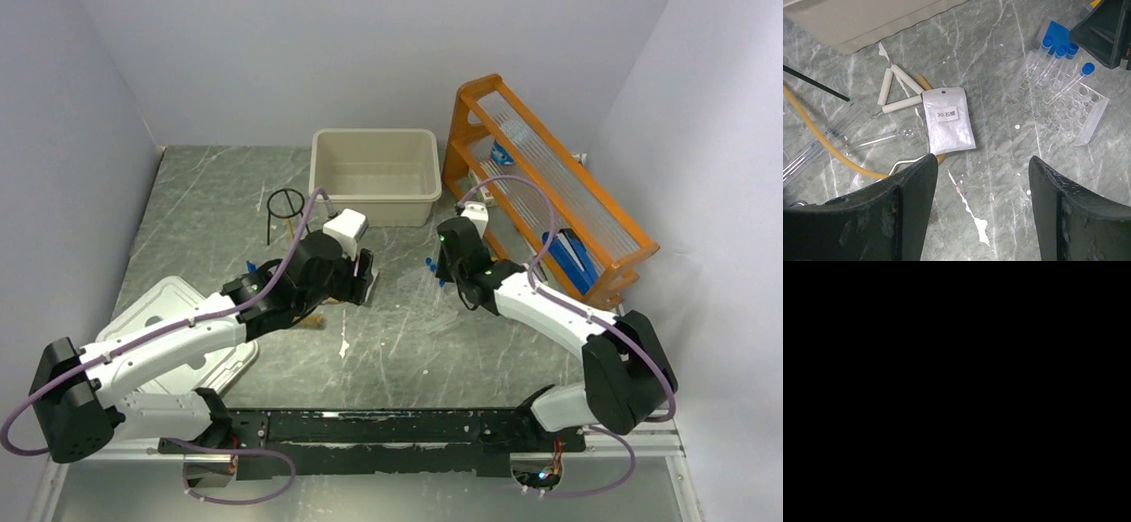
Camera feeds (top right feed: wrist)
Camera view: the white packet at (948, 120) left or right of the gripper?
left
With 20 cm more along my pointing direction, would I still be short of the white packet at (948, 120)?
No
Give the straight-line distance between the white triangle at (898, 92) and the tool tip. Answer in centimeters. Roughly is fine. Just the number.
24
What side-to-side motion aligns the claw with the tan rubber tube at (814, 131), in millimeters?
left by 216
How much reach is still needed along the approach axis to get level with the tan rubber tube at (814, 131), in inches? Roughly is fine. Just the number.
4
